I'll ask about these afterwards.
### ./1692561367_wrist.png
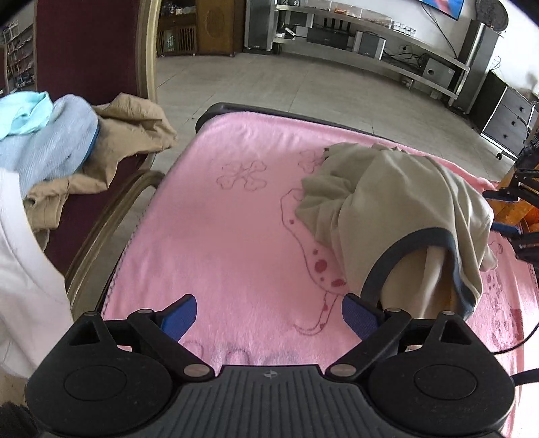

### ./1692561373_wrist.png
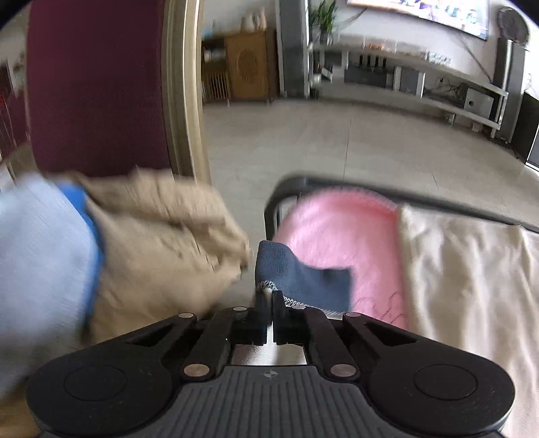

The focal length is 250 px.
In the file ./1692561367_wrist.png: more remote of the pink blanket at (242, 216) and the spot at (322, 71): spot at (322, 71)
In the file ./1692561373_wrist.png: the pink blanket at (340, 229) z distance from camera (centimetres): 21.7
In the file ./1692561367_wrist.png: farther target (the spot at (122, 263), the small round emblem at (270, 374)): spot at (122, 263)
